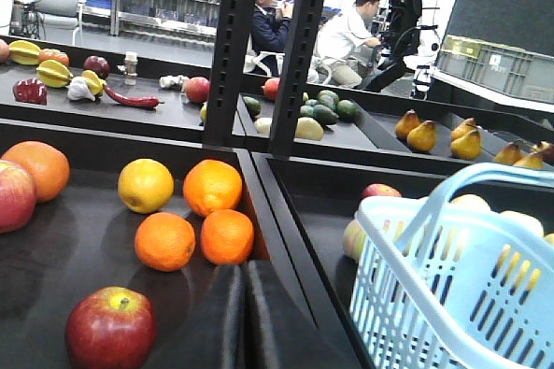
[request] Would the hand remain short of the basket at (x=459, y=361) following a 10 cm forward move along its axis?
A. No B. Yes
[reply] B. Yes
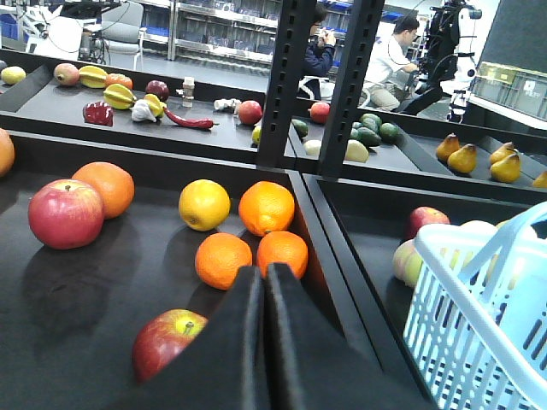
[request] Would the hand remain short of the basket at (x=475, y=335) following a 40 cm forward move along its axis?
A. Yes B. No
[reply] B. No
